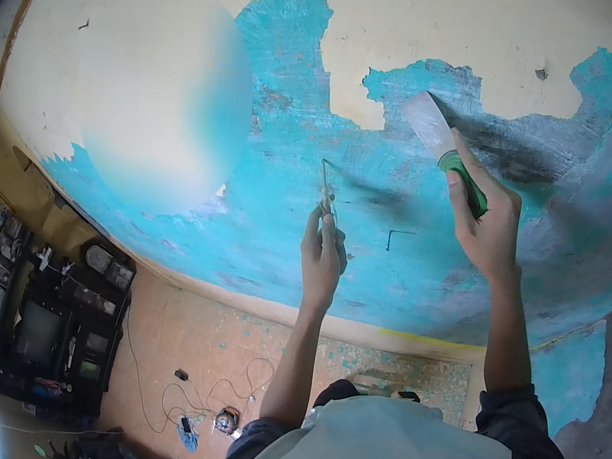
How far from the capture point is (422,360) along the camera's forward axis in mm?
1817

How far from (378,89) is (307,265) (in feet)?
0.826

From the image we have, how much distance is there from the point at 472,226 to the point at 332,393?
851mm

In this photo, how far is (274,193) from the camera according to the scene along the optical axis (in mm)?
546

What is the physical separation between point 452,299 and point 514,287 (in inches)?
21.50

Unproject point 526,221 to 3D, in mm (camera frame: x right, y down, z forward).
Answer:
(373, -19, 340)

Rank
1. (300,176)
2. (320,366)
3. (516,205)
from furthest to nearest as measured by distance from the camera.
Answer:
(320,366) > (300,176) > (516,205)

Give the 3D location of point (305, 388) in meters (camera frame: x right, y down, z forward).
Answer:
(-0.007, 0.256, 0.378)

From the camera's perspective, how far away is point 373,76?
0.260 m

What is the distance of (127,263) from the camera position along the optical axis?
254.0cm

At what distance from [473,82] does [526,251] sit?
0.375 metres

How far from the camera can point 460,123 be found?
266mm

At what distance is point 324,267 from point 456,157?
0.222 m

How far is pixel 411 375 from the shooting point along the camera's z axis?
1.751 m

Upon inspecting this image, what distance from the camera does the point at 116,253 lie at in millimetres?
2603

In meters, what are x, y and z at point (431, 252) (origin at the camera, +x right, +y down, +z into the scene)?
(0.272, 0.048, 0.536)

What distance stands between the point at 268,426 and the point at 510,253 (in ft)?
1.359

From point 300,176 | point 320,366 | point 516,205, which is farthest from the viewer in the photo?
point 320,366

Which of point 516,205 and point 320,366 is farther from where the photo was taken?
point 320,366

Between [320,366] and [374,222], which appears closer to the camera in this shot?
[374,222]

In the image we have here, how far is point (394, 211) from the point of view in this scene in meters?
0.463

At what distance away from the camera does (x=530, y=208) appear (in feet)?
1.040
